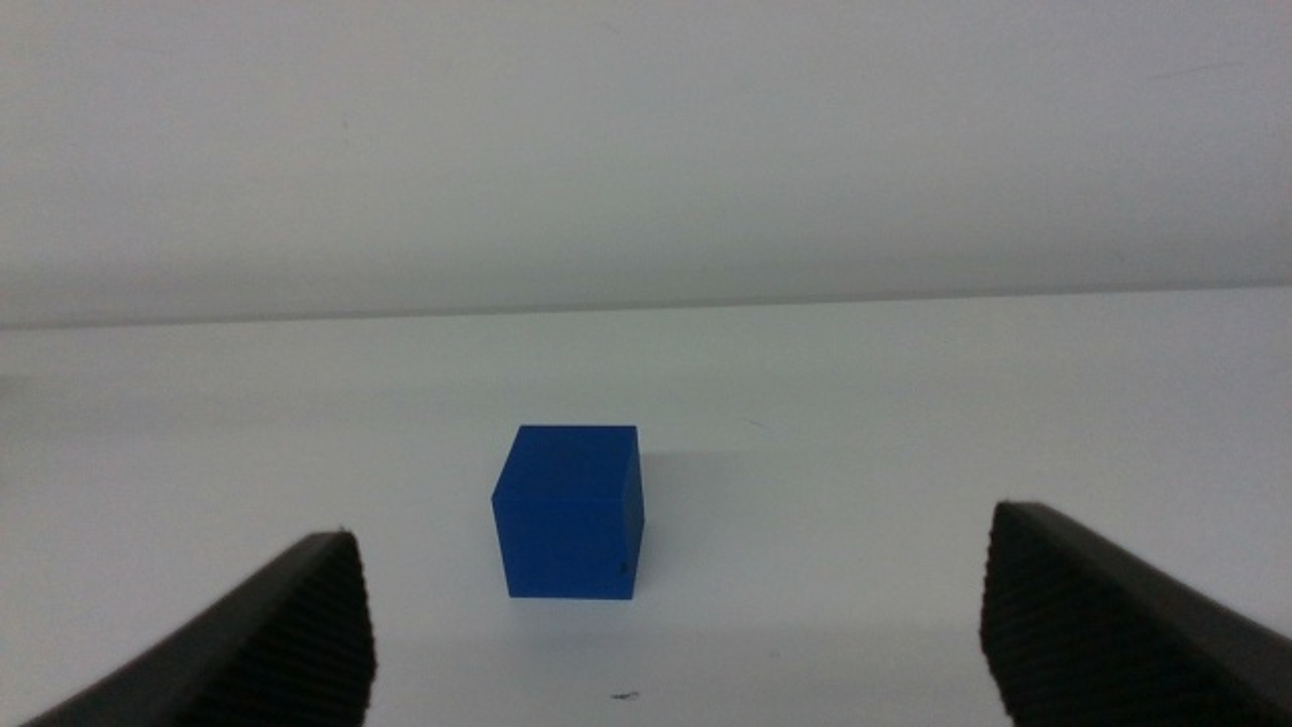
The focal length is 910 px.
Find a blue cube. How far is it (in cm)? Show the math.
Position in the image: (568, 493)
Edges: (568, 427), (568, 596)
Span in pixels = 596 − 427 = 169 px
True span ≈ 6.7 cm
Distance = focal length × true span ÷ span in pixels = 910 × 6.7 ÷ 169 = 36.1 cm
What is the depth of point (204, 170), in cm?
61.9
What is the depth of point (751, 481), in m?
0.424
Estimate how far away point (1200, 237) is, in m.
0.627
